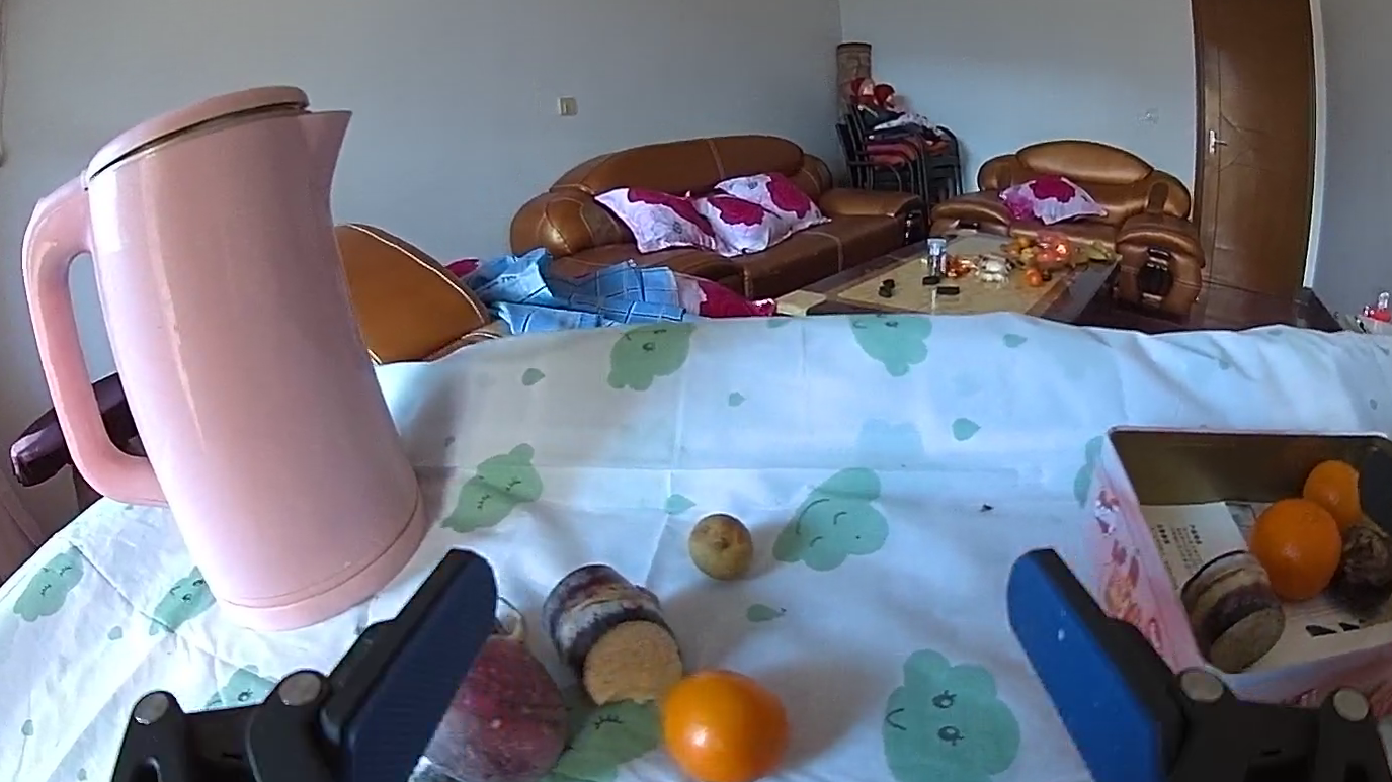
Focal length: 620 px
Q1. If I tell someone to run a cable straight from the camera to one object, which needs more cable, the small tan fruit at (719, 542) or the dark reddish fruit at (500, 739)?
A1. The small tan fruit

Q2. If the dark reddish fruit at (500, 739) should be pushed away from the small tan fruit at (719, 542), do the fingers go on its left or right side in the camera image?
A2. Right

Q3. Putting the dark reddish fruit at (500, 739) into the spot the small tan fruit at (719, 542) currently occupies means moving it which way in the image, left or right?
A3. Right

Q4. Assuming the dark reddish fruit at (500, 739) and the pink kettle were identical in real size, which would cover more pixels, the pink kettle or the dark reddish fruit at (500, 739)?
A4. The dark reddish fruit

